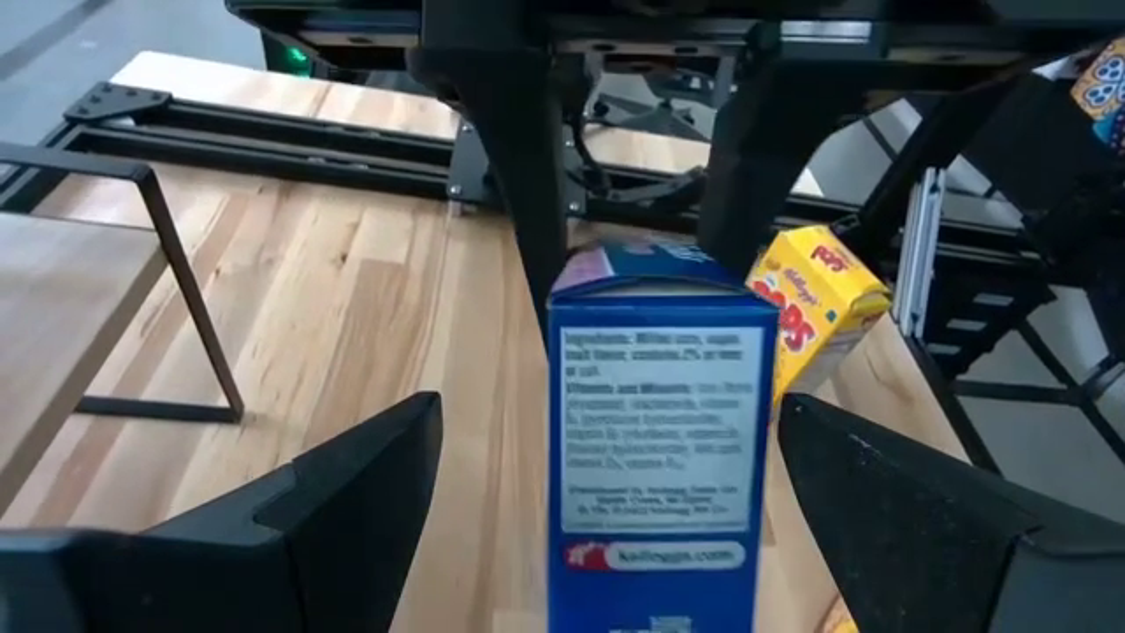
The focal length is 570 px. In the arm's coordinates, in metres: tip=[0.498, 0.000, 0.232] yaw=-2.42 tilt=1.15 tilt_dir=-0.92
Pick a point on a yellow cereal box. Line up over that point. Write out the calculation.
Yellow cereal box: pixel (811, 278)
Going straight down, the gripper lands at: (618, 420)
Offset right in the picture ≈ 0.167 m
Offset up in the picture ≈ 0.214 m
Picture right, in the arm's axes = (cos(yaw), sin(yaw)) = (cos(-2.42), sin(-2.42)) = (-0.751, -0.661)
Picture up, in the arm's axes = (-sin(yaw), cos(yaw)) = (0.661, -0.751)
Move = offset right * picture right + offset up * picture up = 0.167 * (-0.751, -0.661) + 0.214 * (0.661, -0.751) = (0.016, -0.271) m
Target = tip + move = (0.498, 0.000) + (0.016, -0.271) = (0.514, -0.271) m
Distance to move = sqrt(0.016^2 + (-0.271)^2) = 0.271 m
Lined up before the move (within 0.02 m)? 0.271 >= 0.02, so no
